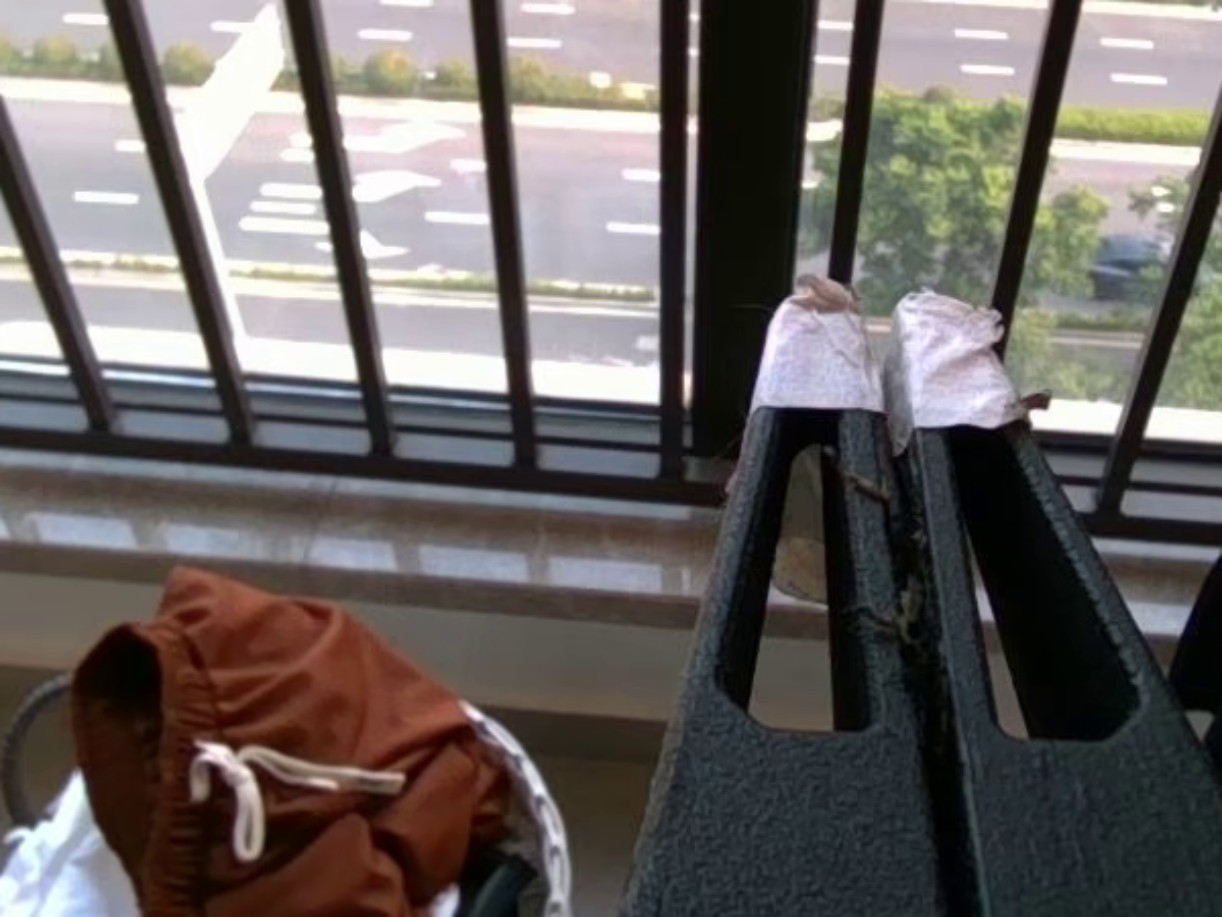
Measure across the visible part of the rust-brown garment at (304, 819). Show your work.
Physical size ≈ 24.7 cm
Edges: (96, 819), (504, 819)
Size in the image = 504 − 96 = 408 px
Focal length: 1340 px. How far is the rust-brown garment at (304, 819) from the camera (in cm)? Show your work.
Depth = focal length × physical size ÷ size in the image = 1340 × 24.7 ÷ 408 = 81.1 cm
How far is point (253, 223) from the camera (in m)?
1.062
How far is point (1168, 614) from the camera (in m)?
1.132
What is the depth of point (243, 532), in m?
1.173
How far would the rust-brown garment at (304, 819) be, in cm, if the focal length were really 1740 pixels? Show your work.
Depth = focal length × physical size ÷ size in the image = 1740 × 24.7 ÷ 408 = 105.3 cm
